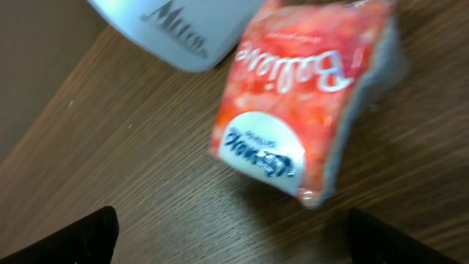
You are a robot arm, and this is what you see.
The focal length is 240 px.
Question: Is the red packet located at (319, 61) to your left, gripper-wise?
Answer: No.

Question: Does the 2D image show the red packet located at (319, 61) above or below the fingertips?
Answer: In the 2D image, the red packet located at (319, 61) is above the fingertips.

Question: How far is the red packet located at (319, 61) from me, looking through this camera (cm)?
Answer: The depth of the red packet located at (319, 61) is 7.3 cm.

